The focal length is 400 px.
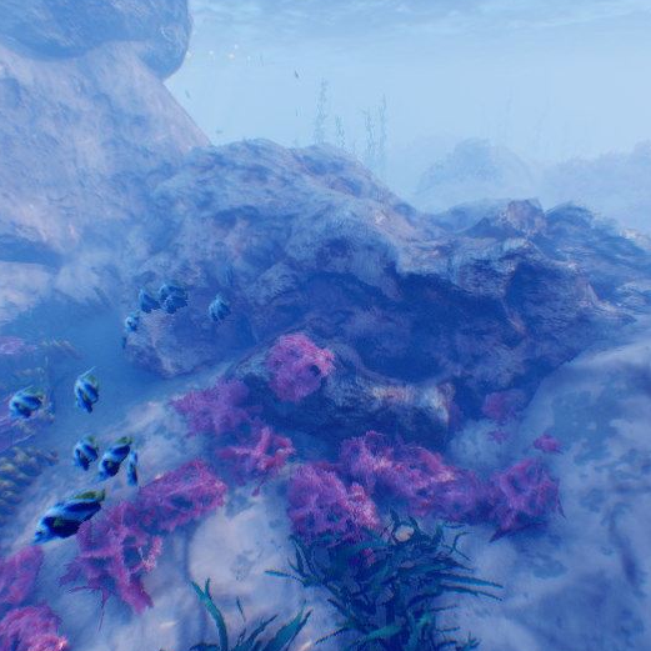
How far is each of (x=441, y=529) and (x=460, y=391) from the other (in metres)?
2.69

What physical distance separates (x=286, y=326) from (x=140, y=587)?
536 cm

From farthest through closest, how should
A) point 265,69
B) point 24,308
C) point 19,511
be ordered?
point 265,69, point 24,308, point 19,511

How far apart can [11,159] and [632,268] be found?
16.9 m

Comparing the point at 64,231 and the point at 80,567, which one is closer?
the point at 80,567

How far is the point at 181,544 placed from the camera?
6539 mm

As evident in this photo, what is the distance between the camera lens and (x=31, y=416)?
28.2ft

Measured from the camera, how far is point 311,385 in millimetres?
7689

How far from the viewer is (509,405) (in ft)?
25.8

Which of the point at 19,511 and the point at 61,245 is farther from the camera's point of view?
the point at 61,245

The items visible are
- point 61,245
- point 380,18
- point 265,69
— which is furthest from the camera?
point 265,69

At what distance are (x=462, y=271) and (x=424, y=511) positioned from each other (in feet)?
14.6

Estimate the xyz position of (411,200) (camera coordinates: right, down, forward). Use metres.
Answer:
(6.04, -8.67, 26.80)

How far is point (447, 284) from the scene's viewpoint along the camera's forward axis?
25.4 ft

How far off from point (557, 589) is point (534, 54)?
188 feet

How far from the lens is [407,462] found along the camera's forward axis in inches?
292

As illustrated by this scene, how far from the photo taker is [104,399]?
911 centimetres

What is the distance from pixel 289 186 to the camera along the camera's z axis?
37.6 ft

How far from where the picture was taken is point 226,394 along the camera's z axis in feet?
26.6

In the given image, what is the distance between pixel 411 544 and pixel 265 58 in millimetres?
51699

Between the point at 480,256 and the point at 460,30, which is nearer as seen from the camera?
the point at 480,256

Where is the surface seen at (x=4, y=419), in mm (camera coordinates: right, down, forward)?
(-6077, 1757, 8232)

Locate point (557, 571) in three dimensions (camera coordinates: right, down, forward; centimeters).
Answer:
(334, 350, 565)
